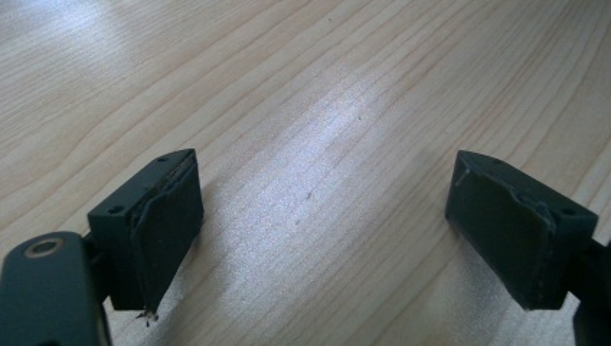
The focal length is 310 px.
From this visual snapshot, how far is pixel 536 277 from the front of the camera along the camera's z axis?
6.6 centimetres

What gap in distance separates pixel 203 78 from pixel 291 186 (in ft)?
0.193

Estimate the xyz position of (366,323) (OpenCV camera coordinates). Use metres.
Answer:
(0.018, 0.044, 0.090)

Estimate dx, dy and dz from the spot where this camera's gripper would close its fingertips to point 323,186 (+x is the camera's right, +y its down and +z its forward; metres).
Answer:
(-0.004, 0.003, -0.004)

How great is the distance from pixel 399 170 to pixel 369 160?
0.011 m

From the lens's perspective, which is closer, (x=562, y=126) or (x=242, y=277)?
(x=242, y=277)

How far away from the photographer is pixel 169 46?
0.433ft

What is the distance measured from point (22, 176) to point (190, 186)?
6.9 centimetres

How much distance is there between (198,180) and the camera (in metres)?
0.090

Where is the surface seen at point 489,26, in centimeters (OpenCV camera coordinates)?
(8.4, -6.7, 14.1)

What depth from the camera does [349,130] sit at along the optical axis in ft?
0.384

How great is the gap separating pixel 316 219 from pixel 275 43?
79mm

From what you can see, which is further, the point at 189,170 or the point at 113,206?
the point at 189,170

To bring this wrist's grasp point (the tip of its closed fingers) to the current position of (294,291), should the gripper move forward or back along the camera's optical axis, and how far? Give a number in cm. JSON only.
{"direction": "back", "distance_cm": 1.8}

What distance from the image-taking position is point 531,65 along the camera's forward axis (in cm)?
13.2

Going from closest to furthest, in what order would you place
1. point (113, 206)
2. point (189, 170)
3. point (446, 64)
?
point (113, 206) → point (189, 170) → point (446, 64)

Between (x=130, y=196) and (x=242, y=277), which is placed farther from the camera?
(x=242, y=277)

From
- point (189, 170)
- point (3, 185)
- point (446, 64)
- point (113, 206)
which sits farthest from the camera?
point (446, 64)

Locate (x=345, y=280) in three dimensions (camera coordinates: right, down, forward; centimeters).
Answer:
(1.2, 3.3, 9.5)

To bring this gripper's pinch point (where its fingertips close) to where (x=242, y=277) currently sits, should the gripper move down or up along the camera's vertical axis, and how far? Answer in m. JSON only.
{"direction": "down", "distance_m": 0.030}

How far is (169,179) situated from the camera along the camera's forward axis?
0.251ft

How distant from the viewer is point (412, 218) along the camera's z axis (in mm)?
104

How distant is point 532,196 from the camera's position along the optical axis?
0.225 ft

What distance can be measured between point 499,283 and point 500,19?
0.119m

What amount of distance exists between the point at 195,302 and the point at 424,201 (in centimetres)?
8.0

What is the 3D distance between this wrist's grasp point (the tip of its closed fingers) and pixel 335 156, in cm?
0.8

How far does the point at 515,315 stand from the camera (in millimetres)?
92
